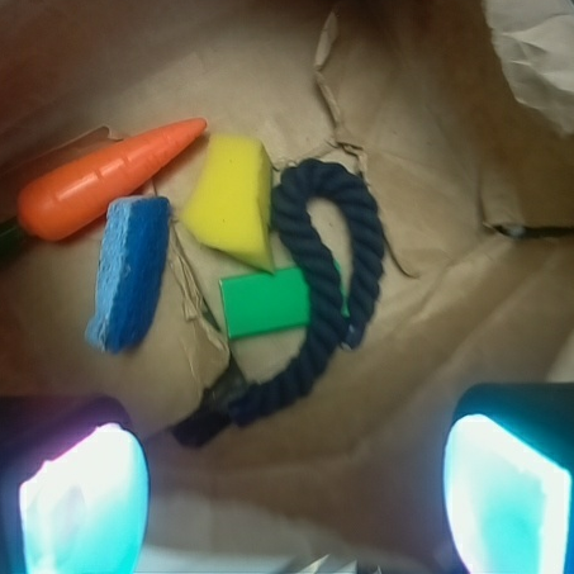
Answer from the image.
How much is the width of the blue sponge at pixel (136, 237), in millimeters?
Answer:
It measures about 30 millimeters.
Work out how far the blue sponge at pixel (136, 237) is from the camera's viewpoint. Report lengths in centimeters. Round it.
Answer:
The depth is 19 centimeters.
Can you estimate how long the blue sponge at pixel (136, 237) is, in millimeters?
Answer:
Around 71 millimeters, longest side.
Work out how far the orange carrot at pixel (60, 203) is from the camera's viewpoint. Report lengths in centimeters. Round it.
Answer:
It's 18 centimeters away.
